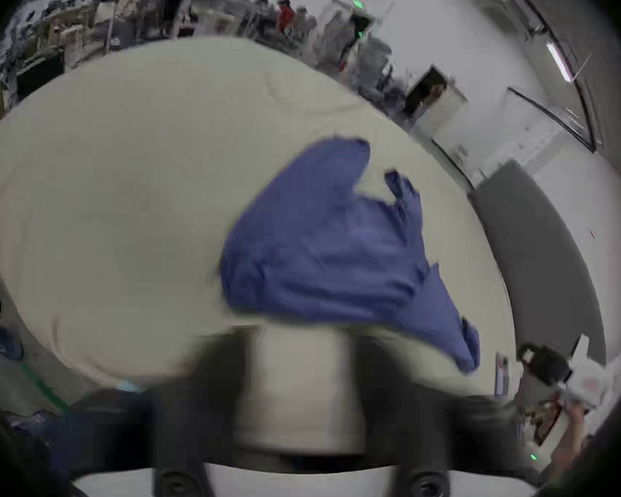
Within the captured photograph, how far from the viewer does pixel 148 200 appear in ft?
0.661

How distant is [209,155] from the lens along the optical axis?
0.269 metres

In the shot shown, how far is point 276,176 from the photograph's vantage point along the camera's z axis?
1.017 feet

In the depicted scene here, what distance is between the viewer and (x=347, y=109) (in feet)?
2.083

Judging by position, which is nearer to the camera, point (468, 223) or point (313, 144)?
point (313, 144)

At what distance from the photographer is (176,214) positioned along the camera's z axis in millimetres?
212

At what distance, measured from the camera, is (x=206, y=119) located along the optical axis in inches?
11.77

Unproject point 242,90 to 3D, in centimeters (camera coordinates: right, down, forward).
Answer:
(-16.4, -38.4, 39.3)

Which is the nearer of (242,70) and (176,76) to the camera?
(176,76)

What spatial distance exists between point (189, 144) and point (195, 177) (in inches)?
2.90

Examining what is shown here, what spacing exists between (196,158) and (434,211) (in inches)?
26.03

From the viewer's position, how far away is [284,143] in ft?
1.188

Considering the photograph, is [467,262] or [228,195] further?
[467,262]

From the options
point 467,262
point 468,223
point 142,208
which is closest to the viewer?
point 142,208

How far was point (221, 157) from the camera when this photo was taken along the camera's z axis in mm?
279

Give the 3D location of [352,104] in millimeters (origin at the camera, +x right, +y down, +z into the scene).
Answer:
(182, -596, 717)

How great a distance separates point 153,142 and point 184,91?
0.193 metres

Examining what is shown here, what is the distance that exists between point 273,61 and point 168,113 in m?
0.640

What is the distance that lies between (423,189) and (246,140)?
1.928 feet

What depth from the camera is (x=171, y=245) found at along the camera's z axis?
20.2cm

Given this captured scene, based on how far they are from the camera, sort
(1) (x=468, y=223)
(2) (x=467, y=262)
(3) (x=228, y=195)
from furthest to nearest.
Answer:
1. (1) (x=468, y=223)
2. (2) (x=467, y=262)
3. (3) (x=228, y=195)

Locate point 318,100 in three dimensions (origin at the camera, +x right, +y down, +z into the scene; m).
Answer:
(0.030, -0.472, 0.554)

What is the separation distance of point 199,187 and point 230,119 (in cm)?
18.4
